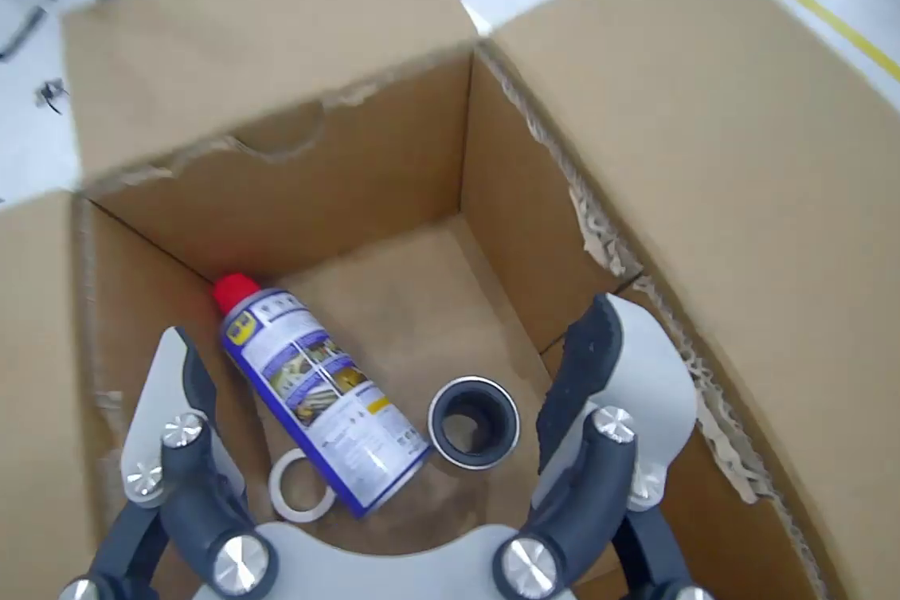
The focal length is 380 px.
The blue spray can seen at 318,397 has a width of 0.058m.
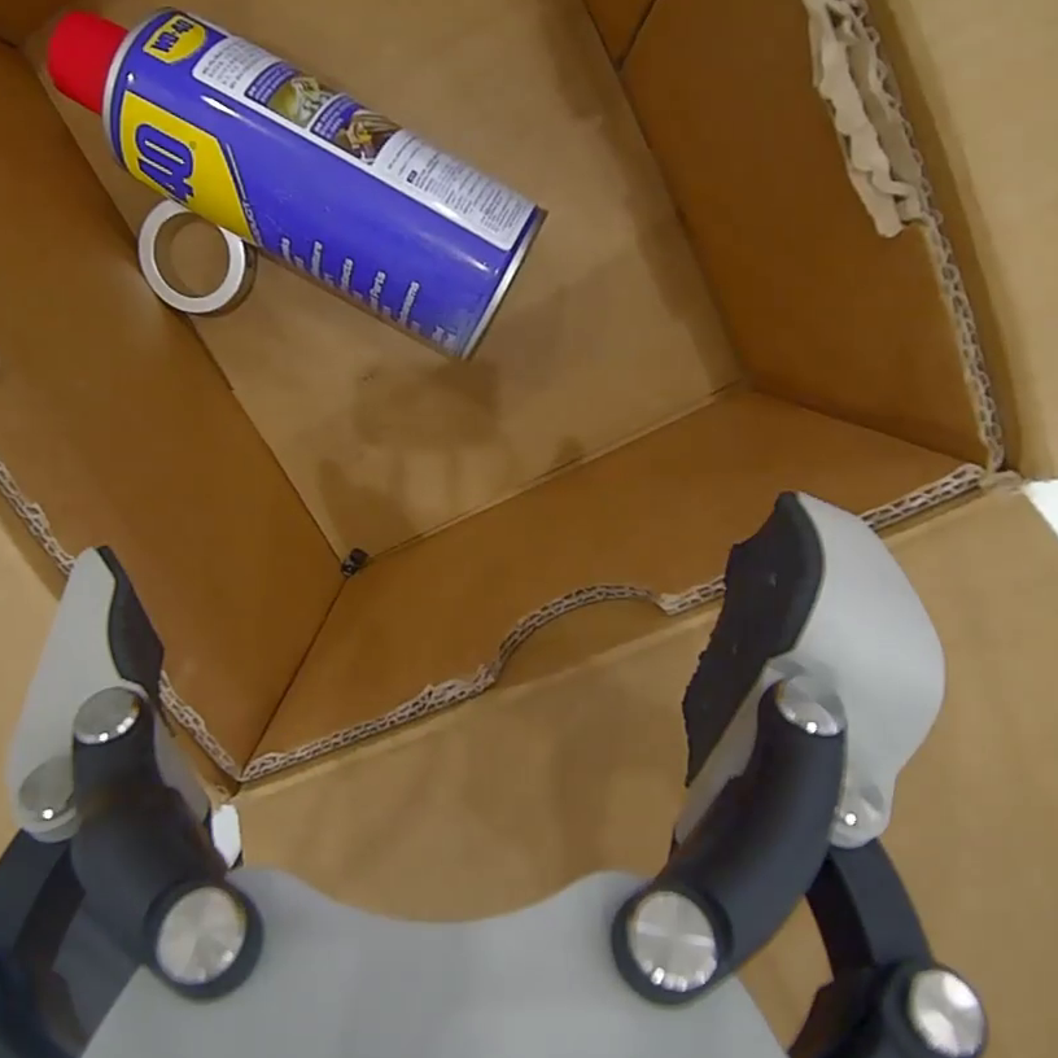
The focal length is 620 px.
The can seen at 317,174 has a width of 0.062m.
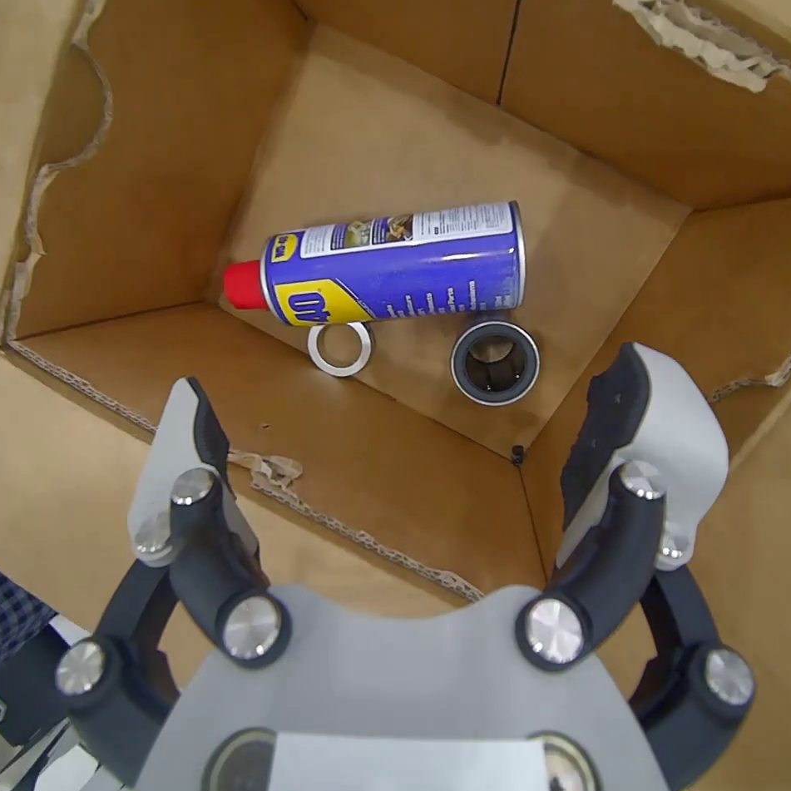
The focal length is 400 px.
The black bearing seen at 493,365 has a width of 0.051m.
